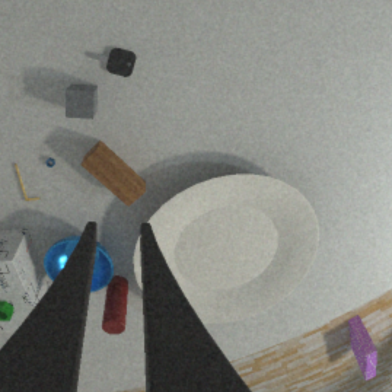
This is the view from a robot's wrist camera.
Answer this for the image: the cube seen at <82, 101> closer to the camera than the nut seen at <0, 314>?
yes

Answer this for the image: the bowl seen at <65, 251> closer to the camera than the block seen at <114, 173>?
no

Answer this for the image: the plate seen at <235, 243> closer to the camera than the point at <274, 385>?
yes

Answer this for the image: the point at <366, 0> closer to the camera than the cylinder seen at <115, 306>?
yes

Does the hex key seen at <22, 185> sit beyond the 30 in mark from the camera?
no

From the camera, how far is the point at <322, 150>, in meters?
0.406 m or so.

